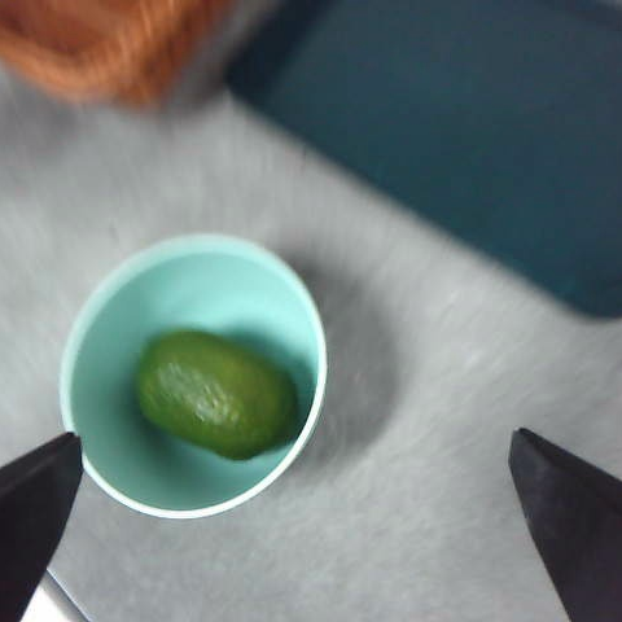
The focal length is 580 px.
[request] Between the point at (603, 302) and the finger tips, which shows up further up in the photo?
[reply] the point at (603, 302)
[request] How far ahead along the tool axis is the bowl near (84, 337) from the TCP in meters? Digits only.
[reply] 0.135
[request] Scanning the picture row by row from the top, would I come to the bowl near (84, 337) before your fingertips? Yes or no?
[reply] yes
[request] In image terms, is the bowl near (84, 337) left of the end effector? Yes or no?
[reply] yes
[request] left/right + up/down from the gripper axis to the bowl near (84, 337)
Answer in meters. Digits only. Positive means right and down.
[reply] (-0.095, 0.034)
